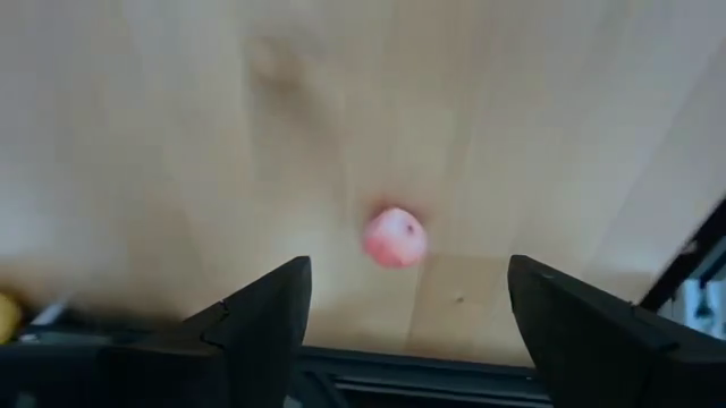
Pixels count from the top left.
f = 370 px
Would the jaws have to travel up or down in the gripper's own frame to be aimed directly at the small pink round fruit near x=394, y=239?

Down

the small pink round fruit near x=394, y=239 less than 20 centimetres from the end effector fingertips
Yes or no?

Yes

